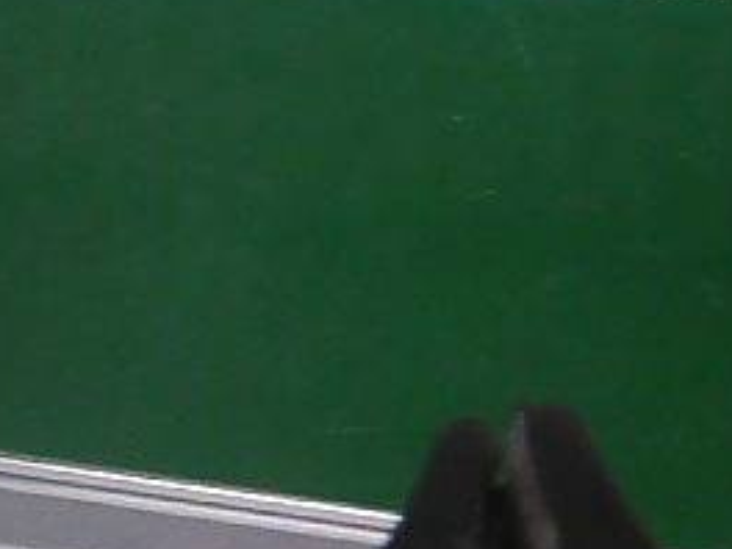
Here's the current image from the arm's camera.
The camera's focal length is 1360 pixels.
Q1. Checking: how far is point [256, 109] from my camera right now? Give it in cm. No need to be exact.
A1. Roughly 34 cm.

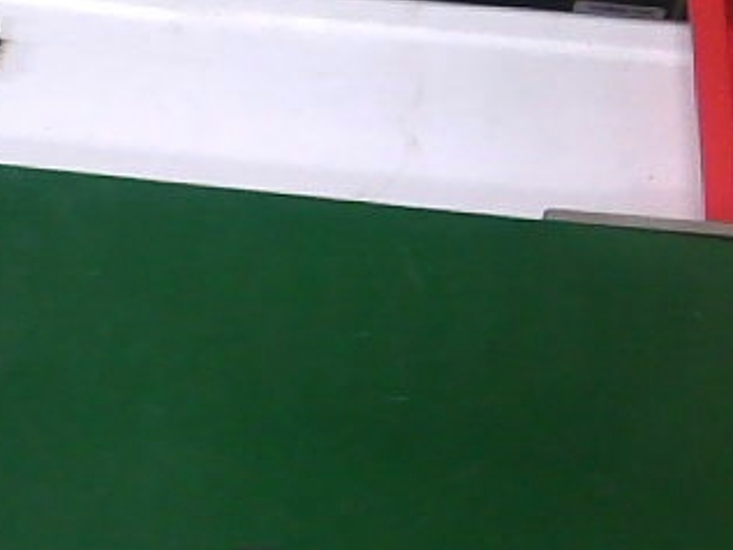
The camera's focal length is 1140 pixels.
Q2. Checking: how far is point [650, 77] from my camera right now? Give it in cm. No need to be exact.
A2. Roughly 49 cm.

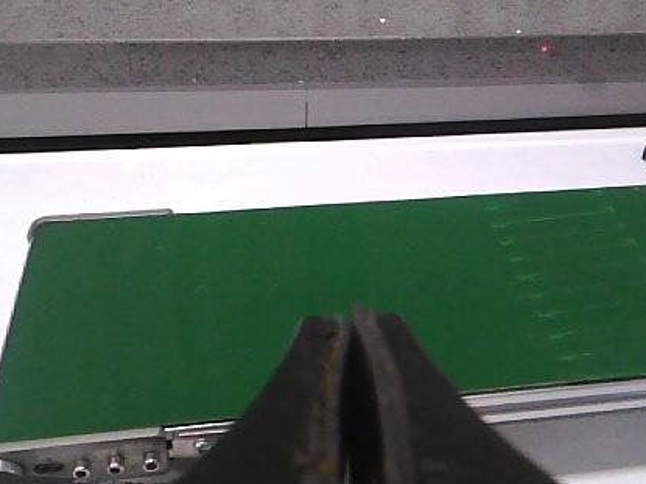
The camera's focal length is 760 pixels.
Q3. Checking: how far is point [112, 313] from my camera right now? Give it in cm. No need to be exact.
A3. Roughly 39 cm.

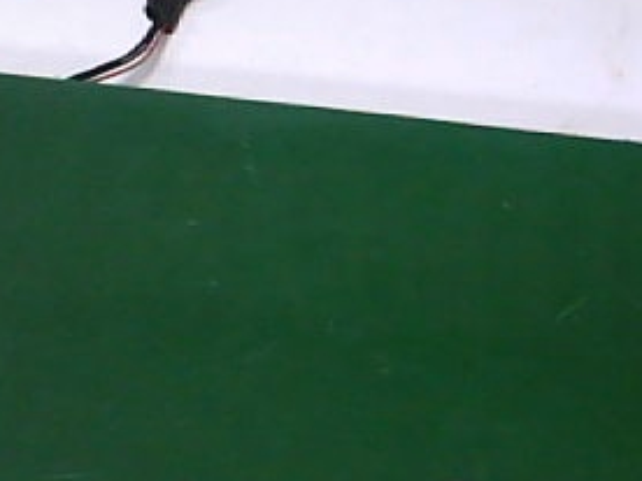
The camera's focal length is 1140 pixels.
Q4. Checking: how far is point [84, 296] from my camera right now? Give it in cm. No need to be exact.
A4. Roughly 34 cm.

